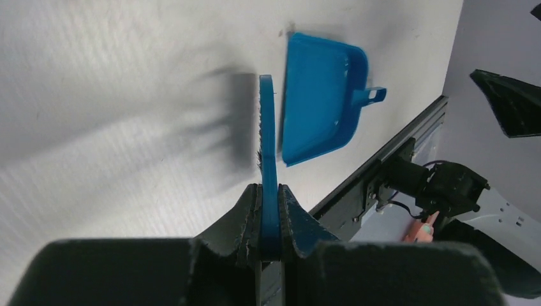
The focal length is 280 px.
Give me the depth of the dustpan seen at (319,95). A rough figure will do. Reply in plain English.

About 31 centimeters.

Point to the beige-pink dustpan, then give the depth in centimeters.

I don't see the beige-pink dustpan anywhere in the frame.

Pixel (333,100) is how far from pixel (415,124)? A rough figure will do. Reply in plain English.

About 35 centimeters, straight-line.

